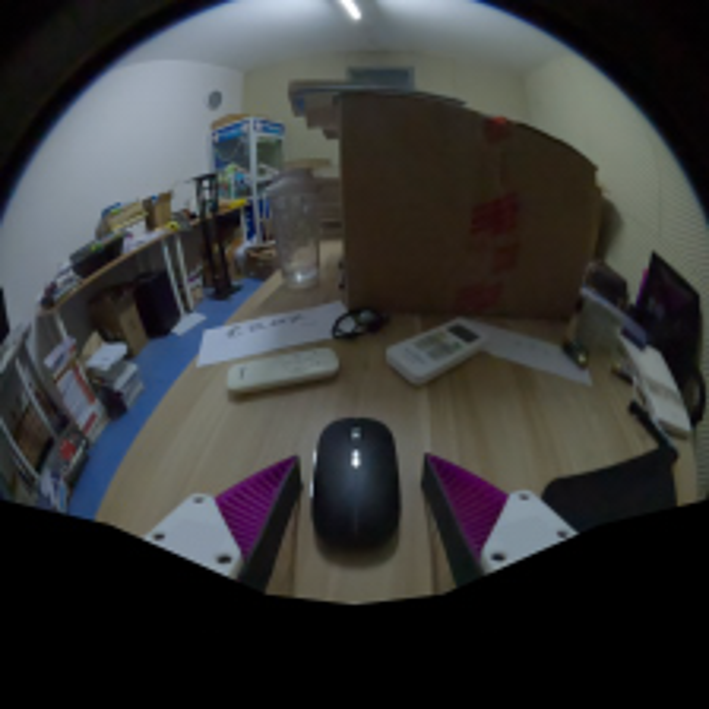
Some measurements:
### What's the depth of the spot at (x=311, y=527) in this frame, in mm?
That's 158 millimeters.

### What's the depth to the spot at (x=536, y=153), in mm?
That's 223 millimeters.

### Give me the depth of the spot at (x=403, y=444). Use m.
0.214 meters from the camera.

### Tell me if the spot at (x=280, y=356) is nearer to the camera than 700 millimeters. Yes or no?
Yes.

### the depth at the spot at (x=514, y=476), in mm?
It's 178 millimeters away.

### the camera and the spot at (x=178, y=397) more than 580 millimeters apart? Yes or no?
No.

